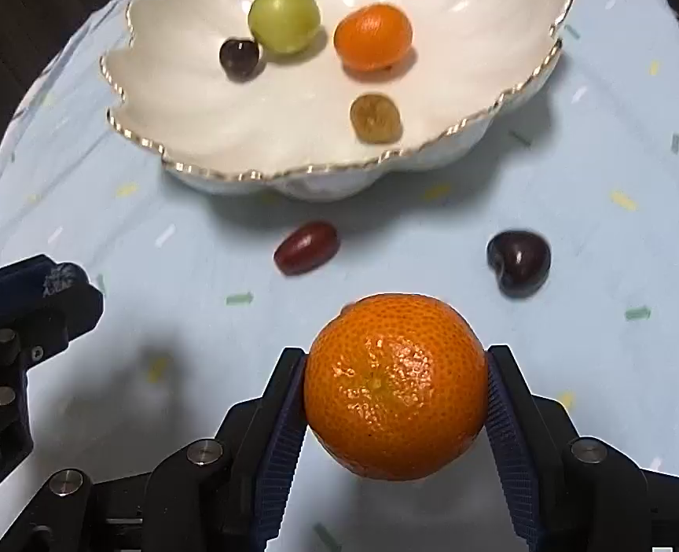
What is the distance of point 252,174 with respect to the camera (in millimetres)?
204

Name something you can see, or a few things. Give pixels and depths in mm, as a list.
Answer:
- mandarin [396, 388]: 97 mm

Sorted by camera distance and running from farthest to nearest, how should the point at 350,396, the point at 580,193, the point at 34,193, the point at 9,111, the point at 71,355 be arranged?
the point at 9,111 > the point at 34,193 > the point at 71,355 > the point at 580,193 > the point at 350,396

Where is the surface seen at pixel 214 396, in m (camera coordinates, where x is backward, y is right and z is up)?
(-0.223, -0.060, -0.058)

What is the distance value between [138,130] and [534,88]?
200 millimetres

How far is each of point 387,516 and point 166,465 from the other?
0.137m

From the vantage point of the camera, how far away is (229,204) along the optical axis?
27.0 cm

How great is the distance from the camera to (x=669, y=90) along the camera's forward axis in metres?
0.235

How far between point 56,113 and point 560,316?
0.406m

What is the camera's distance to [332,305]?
232 millimetres

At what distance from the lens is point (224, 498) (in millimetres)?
72

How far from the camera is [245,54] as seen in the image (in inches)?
11.55

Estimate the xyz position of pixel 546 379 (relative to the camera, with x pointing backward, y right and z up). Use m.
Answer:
(-0.193, 0.088, -0.046)

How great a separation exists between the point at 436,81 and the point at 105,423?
27.2 centimetres

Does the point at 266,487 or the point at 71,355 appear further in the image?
the point at 71,355

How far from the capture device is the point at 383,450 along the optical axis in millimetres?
94

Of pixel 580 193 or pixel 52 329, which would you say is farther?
pixel 580 193

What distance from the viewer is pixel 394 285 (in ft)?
0.752
